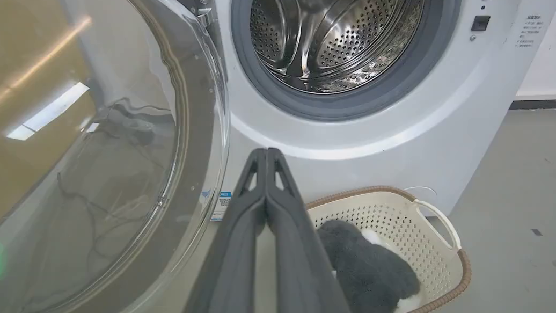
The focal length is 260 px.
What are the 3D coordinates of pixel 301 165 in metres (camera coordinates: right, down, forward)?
(0.048, 0.018, 0.547)

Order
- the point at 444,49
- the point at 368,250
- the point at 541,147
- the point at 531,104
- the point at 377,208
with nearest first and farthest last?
1. the point at 444,49
2. the point at 368,250
3. the point at 377,208
4. the point at 541,147
5. the point at 531,104

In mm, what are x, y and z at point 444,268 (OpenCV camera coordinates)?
(303, 204, 488)

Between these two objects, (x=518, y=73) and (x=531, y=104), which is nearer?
(x=518, y=73)

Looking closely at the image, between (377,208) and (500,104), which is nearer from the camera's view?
(500,104)

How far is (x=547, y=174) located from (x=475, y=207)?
0.309m

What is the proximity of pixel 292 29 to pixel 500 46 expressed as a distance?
0.506m

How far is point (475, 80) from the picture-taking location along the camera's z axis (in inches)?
16.92

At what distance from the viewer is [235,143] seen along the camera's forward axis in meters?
0.511

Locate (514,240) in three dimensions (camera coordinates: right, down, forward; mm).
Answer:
(573, 204, 633)

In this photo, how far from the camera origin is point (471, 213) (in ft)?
2.289

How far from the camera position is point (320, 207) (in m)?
0.568

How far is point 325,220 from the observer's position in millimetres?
590

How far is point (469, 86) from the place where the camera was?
0.438 meters

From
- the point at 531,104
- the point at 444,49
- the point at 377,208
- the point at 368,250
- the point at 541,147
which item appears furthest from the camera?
the point at 531,104

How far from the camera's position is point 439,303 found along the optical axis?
39.3 cm

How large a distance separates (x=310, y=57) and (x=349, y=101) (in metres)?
0.380

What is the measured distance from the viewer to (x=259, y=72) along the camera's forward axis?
0.437 metres

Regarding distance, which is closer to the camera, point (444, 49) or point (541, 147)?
point (444, 49)

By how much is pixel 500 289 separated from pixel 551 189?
41.6cm

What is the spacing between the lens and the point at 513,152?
86.2 centimetres

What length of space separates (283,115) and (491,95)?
0.362 metres

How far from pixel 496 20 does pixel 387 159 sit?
0.287 meters
